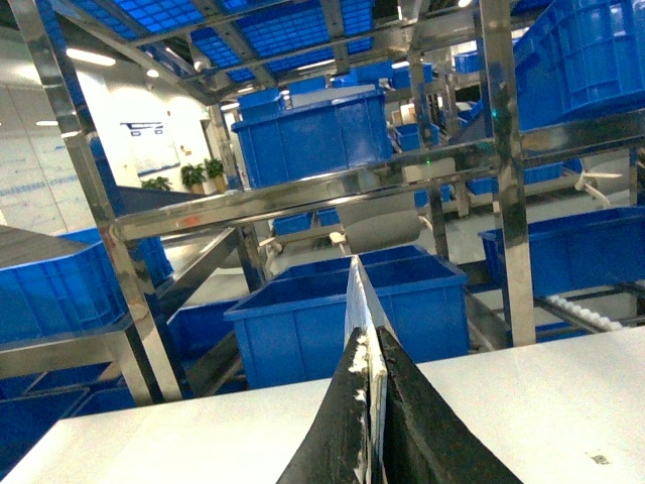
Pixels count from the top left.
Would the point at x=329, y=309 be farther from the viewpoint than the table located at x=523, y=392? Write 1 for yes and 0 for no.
1
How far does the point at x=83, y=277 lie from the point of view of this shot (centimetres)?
Roughly 76.5 centimetres
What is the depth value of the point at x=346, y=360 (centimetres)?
Roughly 8.2 centimetres
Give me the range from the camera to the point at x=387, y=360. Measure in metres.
Roughly 0.083 metres
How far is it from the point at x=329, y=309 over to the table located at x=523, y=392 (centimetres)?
Roughly 35.5 centimetres
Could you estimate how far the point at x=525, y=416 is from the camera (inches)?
Roughly 21.7 inches
